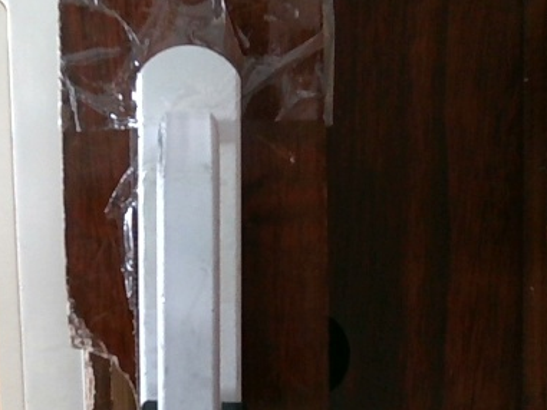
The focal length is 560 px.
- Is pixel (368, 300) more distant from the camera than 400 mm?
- No
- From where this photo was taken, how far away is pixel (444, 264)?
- 254 mm
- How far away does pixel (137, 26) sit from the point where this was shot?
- 157 mm
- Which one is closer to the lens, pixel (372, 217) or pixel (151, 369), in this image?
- Pixel (151, 369)
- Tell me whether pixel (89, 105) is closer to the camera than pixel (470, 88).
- Yes
